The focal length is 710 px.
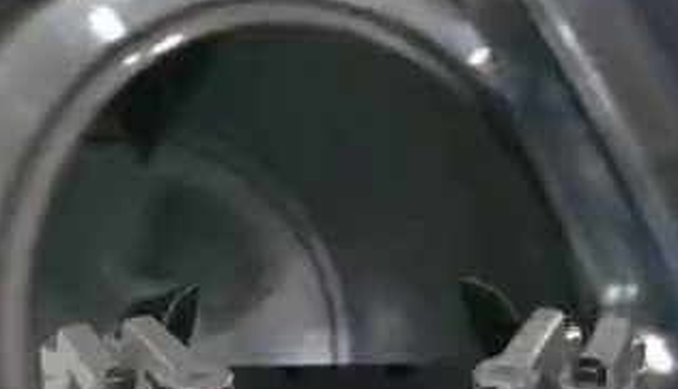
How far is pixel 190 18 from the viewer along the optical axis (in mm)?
458

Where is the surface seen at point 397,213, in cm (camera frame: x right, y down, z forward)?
(4.2, 1.3, 53.4)

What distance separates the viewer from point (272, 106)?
0.49 m

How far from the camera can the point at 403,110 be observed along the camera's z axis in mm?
533

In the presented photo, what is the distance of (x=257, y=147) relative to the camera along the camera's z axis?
19.25 inches

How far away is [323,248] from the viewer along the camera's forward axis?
1.681 ft

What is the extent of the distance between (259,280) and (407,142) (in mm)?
151

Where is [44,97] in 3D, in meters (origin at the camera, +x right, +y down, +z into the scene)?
(-0.174, -0.057, 0.407)

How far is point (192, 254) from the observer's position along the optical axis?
467 millimetres

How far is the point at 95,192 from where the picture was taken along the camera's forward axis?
42.7cm

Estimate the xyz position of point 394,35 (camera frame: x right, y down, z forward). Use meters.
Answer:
(0.041, -0.119, 0.523)

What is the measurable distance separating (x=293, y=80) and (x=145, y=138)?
113mm

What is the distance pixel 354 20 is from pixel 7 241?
0.28 metres

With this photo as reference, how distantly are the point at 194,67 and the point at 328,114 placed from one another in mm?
104

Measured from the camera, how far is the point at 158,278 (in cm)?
45.4

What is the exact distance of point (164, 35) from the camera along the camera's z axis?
17.65 inches

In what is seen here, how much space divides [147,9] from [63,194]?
130mm
